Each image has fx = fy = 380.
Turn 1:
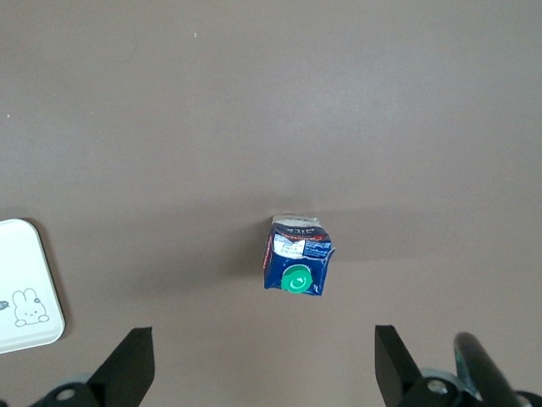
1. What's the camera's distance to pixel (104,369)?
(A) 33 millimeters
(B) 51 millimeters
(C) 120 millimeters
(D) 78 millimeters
C
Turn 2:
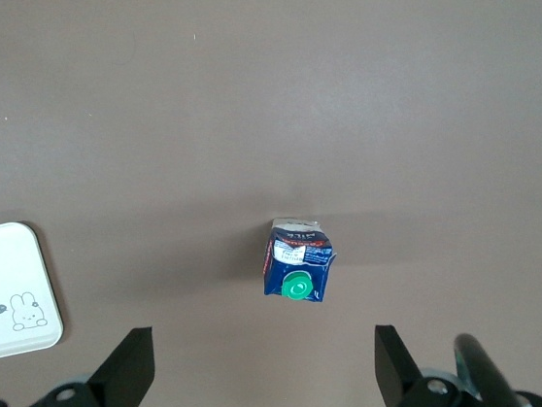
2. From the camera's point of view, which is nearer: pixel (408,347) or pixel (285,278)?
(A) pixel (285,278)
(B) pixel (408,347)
A
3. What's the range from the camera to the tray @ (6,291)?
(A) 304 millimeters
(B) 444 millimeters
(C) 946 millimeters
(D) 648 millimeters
D
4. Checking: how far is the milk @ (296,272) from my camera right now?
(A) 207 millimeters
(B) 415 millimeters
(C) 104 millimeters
B
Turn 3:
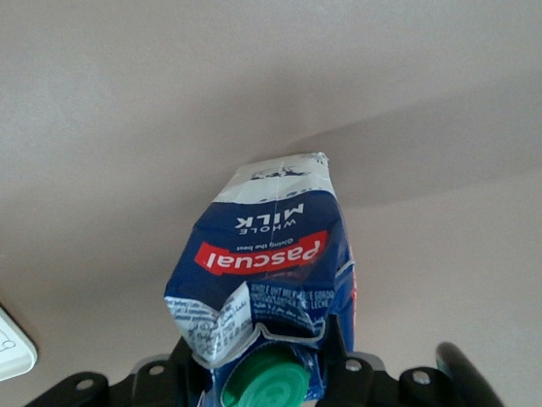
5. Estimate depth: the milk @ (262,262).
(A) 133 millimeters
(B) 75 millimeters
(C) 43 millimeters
A
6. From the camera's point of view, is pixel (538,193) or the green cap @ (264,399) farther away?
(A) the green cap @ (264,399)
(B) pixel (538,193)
B
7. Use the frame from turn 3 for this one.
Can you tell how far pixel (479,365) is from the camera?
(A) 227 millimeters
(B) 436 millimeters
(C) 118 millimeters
B
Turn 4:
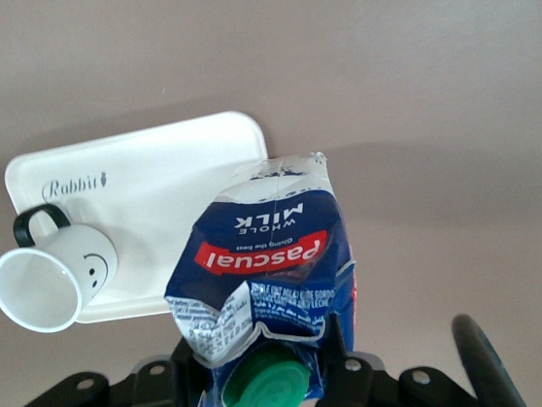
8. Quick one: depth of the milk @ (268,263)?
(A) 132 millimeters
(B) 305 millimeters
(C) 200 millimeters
A
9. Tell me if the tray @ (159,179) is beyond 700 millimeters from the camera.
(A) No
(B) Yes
A
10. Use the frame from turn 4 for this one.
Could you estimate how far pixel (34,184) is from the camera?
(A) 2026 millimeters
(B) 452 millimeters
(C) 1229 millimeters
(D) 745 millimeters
B
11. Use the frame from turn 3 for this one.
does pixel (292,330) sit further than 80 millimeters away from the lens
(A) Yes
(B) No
A
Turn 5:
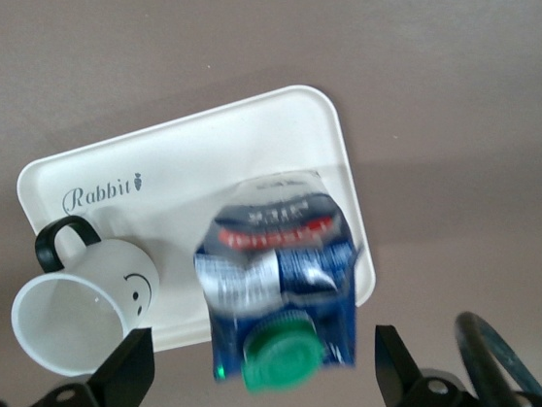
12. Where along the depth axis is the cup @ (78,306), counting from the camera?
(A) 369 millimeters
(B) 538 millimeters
A
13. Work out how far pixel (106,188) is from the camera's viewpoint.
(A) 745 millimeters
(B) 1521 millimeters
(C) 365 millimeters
C
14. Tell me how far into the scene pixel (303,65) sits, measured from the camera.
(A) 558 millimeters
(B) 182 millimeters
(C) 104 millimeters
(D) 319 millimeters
D
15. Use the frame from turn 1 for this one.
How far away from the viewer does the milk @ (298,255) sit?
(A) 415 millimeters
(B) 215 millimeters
A
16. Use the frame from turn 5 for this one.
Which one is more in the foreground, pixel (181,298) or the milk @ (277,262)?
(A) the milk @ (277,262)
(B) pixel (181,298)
A
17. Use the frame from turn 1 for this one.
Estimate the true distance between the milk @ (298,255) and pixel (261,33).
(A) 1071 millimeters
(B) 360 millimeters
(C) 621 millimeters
B
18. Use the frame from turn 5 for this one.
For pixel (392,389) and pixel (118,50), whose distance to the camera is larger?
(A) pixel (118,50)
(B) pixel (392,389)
A
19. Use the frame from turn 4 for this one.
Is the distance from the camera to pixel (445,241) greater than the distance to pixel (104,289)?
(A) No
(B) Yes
A
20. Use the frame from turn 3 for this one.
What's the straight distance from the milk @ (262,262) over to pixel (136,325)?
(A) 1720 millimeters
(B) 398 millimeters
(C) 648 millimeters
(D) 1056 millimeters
B
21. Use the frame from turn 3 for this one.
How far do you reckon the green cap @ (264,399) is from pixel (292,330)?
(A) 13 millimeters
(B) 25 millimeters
B
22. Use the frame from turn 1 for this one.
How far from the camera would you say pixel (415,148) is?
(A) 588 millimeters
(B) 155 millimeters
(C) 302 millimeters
A
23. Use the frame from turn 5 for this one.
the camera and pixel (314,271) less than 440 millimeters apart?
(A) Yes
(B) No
A
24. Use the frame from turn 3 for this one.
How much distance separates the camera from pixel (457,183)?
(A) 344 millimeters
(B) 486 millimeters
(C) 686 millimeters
A
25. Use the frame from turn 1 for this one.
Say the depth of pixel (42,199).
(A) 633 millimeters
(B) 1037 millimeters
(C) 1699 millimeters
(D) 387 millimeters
A
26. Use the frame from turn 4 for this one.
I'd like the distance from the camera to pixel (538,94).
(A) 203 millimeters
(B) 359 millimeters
B
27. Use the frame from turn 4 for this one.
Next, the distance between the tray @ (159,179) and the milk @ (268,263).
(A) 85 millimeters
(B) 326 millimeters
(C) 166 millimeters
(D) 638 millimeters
B
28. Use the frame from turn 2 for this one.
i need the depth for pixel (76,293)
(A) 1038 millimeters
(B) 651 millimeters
B
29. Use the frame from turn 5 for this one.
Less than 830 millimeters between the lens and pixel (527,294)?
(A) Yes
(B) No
A
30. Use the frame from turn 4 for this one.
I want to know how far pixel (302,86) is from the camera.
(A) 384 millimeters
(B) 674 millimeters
A
